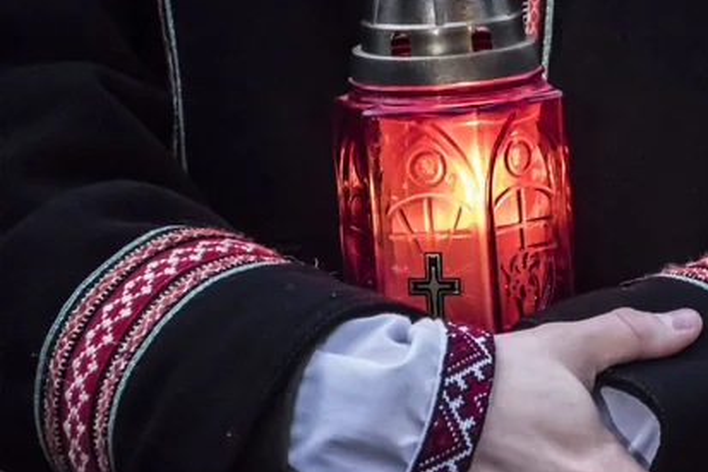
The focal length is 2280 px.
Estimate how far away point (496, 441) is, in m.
0.947
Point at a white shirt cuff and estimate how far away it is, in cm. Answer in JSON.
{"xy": [362, 423], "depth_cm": 93.7}
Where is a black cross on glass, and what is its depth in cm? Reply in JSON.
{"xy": [434, 285], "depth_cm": 101.6}
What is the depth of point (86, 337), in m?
0.998
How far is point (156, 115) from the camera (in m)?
1.137
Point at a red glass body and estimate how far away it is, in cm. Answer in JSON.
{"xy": [458, 196], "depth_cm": 100.4}
